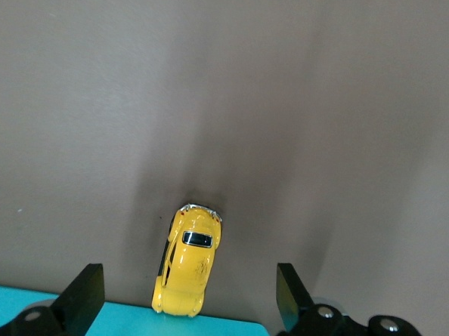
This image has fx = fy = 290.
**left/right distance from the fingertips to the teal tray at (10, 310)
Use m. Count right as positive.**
-0.151

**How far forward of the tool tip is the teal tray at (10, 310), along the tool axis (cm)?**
6.6

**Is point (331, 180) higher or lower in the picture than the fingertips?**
higher

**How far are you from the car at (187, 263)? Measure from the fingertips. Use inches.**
3.5

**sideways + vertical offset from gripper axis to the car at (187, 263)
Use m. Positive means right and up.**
(-0.008, -0.034)

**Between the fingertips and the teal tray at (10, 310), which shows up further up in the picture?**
the fingertips

